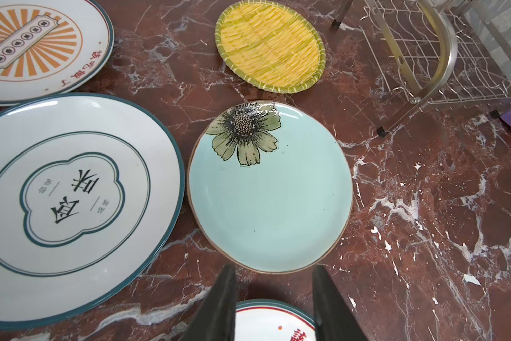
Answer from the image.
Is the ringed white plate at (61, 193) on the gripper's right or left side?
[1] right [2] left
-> 2
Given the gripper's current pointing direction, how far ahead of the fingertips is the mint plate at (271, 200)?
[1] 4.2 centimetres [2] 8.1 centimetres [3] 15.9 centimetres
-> 3
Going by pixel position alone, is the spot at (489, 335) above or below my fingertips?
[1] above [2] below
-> 2
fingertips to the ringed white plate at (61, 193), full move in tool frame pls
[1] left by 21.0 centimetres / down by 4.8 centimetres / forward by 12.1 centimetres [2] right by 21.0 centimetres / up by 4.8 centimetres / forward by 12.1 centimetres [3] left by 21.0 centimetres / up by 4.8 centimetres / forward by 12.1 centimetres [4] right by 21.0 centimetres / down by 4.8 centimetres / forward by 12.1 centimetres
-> 1
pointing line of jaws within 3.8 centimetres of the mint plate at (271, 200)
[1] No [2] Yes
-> 1
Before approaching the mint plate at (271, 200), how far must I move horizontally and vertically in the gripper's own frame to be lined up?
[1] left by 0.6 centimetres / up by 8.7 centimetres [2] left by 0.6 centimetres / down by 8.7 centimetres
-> 2
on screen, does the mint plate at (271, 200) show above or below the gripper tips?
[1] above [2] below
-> 1
